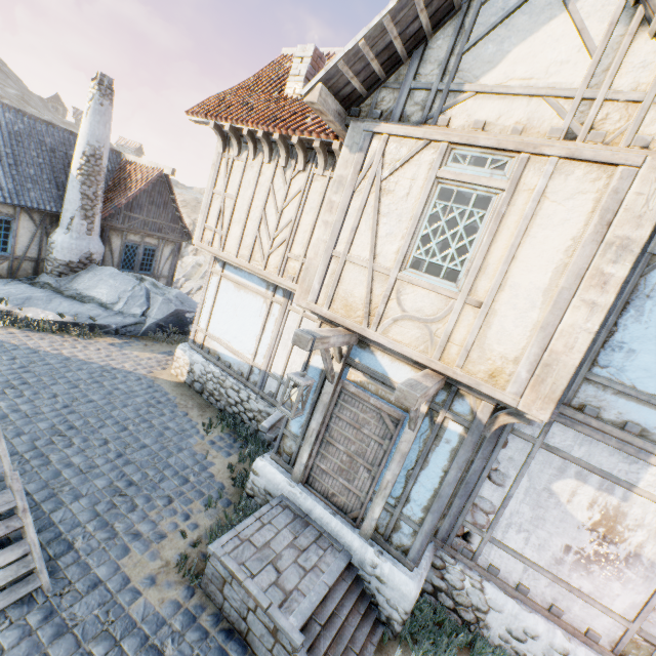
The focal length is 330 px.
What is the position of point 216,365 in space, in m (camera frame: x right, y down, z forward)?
(-3.15, 1.06, 9.30)

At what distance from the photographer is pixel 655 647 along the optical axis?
4.46 m

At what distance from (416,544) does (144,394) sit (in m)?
7.34

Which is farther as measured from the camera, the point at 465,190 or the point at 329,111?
the point at 329,111

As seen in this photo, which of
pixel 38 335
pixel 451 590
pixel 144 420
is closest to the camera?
pixel 451 590

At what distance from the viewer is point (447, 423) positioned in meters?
4.66

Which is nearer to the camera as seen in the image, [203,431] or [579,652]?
[579,652]

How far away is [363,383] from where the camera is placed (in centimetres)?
523

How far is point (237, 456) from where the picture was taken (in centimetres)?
754

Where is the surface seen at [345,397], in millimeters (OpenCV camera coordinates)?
(297, 1145, 5426)

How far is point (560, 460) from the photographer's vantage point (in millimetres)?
4828

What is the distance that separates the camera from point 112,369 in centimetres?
919

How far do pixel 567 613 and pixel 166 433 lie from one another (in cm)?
793

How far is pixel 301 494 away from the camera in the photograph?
573 centimetres

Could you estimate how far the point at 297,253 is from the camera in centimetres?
712

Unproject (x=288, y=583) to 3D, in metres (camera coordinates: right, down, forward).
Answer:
(-0.53, 3.44, 4.41)

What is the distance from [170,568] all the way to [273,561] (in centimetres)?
156

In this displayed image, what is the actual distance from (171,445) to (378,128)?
7291 millimetres

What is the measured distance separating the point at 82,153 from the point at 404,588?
15.7m

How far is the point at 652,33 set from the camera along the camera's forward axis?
11.3 ft

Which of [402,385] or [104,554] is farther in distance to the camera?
[104,554]

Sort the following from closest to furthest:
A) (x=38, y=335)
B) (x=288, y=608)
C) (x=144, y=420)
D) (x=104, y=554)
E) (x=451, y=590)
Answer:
(x=288, y=608) → (x=104, y=554) → (x=451, y=590) → (x=144, y=420) → (x=38, y=335)

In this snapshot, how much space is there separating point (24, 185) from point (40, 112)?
7819cm
